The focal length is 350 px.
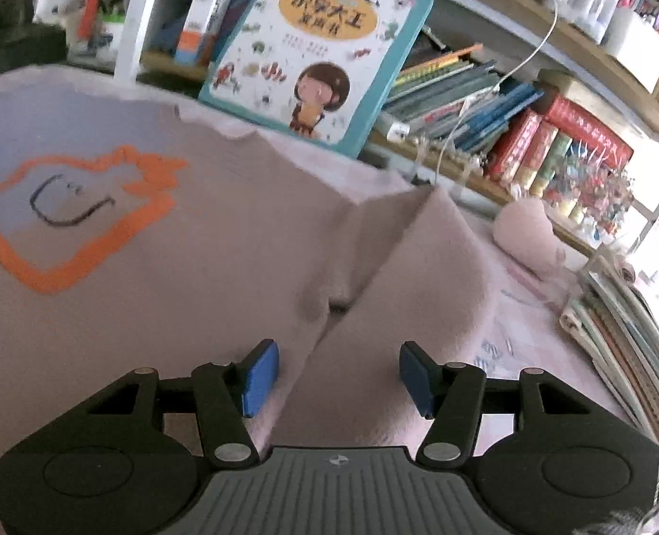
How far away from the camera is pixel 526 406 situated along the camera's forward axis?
0.07 m

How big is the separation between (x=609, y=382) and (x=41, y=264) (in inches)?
17.98

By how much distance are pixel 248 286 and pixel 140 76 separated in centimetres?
50.6

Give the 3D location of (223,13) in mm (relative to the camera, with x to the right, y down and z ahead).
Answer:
(-168, -398, 436)

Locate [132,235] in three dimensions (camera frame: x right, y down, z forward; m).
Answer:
(-0.119, -0.019, 0.189)

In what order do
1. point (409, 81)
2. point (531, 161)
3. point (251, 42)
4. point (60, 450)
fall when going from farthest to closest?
1. point (531, 161)
2. point (409, 81)
3. point (251, 42)
4. point (60, 450)

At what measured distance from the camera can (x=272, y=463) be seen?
53 millimetres

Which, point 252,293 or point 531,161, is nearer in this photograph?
point 252,293

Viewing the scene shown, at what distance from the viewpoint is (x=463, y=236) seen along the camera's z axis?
0.734 feet

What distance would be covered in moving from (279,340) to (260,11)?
1.519 ft

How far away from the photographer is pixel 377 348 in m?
0.17

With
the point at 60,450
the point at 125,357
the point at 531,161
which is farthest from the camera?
the point at 531,161

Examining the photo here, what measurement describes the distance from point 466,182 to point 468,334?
1.137 feet

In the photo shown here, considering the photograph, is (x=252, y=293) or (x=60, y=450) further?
(x=252, y=293)

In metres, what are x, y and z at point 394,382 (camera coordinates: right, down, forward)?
(0.029, 0.051, 0.150)

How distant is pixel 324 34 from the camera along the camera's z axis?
40.1cm

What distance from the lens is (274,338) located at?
0.571 ft

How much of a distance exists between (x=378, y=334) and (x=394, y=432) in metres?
0.06

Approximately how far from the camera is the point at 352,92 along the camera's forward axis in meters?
0.42

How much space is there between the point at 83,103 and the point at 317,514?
1.451 ft

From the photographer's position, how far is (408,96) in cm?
48.4

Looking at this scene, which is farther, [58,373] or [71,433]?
[58,373]

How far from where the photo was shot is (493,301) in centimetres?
20.3
